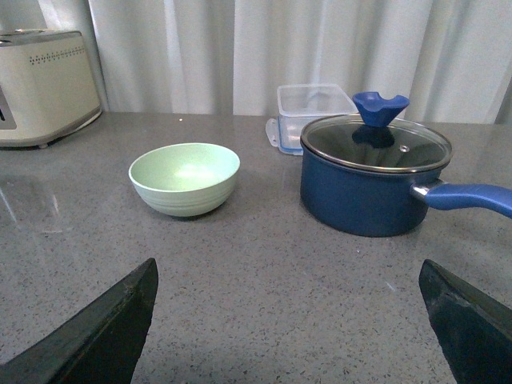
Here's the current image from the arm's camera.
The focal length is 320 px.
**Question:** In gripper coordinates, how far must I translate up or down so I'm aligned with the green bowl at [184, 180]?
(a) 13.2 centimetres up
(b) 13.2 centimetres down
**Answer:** b

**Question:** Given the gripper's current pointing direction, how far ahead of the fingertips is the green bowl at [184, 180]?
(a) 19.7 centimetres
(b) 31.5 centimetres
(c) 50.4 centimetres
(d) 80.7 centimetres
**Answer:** b

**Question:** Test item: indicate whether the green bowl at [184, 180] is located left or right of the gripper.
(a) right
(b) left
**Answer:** b

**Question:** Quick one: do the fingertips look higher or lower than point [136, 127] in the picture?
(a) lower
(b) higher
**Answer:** a

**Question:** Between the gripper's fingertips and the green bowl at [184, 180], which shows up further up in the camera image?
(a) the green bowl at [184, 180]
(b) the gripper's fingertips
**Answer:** a

